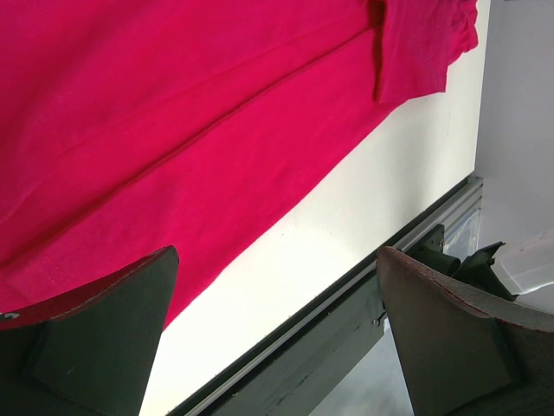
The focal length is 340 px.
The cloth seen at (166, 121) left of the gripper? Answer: Yes
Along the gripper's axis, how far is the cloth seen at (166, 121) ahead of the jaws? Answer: Roughly 0.119 metres
